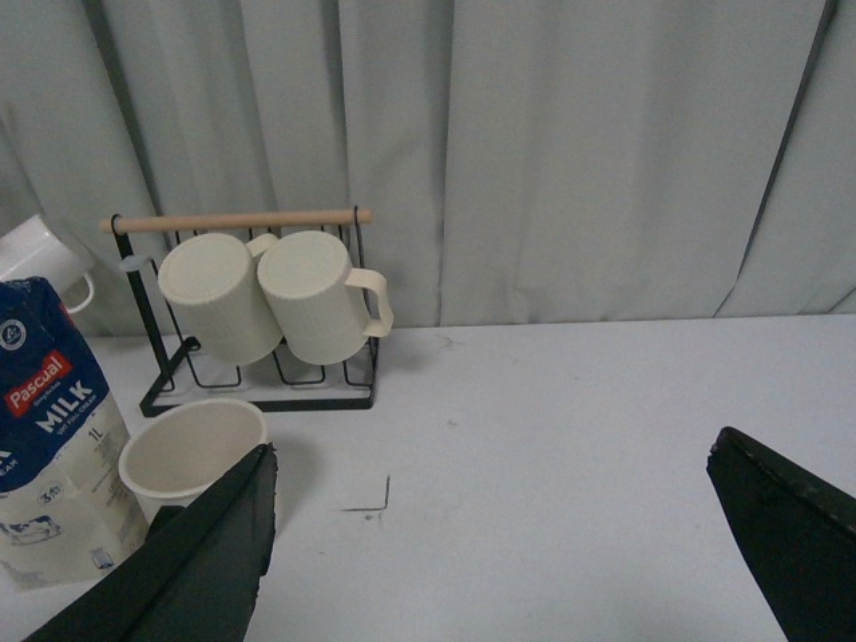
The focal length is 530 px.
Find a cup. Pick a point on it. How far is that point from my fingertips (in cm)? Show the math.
Where the fingertips would meet: pixel (470, 447), depth ≈ 10.0 cm
Cup: pixel (197, 440), depth ≈ 40.1 cm
Forward = object depth − fingertip depth = 40.1 − 10.0 = 30.1 cm
Right of the fingertips ≈ -18.3 cm
Down from the fingertips ≈ 6.3 cm
Distance = √(forward² + right² + down²) = √(30.1² + (-18.3)² + 6.3²) = 35.8 cm
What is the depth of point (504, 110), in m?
0.477
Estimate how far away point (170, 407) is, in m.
0.514
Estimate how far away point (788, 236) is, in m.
0.559
